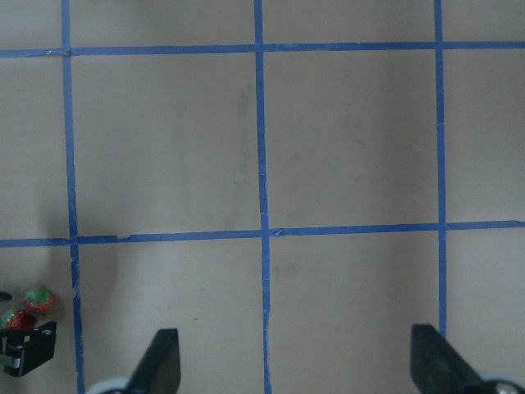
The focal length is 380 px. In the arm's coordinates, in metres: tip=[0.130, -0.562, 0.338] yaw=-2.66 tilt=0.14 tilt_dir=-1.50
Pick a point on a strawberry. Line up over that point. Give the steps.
Strawberry: at (38, 299)
Spot straight below the gripper: (261, 248)
Gap right in the picture ≈ -0.271 m
Gap up in the picture ≈ -0.052 m
Picture right, in the arm's axes = (cos(yaw), sin(yaw)) = (cos(-2.66), sin(-2.66)) = (-0.886, -0.463)
Picture up, in the arm's axes = (-sin(yaw), cos(yaw)) = (0.463, -0.886)
Move = gap right * picture right + gap up * picture up = -0.271 * (-0.886, -0.463) + (-0.052) * (0.463, -0.886) = (0.216, 0.172) m
New position = tip + move = (0.130, -0.562) + (0.216, 0.172) = (0.346, -0.390) m
Distance to move = sqrt(0.216^2 + 0.172^2) = 0.276 m
Lined up before moving (within 0.02 m)? 0.276 >= 0.02, so no
